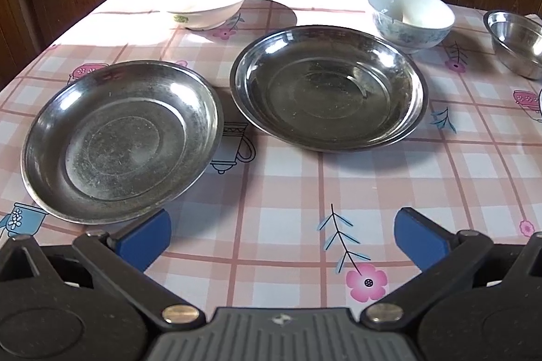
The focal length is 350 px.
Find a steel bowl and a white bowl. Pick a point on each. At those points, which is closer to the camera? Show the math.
Steel bowl: at (326, 89), depth ≈ 38.6 cm
White bowl: at (400, 3), depth ≈ 47.2 cm
Compare the depths: 38.6 < 47.2
Closer: steel bowl
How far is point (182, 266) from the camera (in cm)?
24.3
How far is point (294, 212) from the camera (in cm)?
28.0
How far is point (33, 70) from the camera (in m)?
0.390
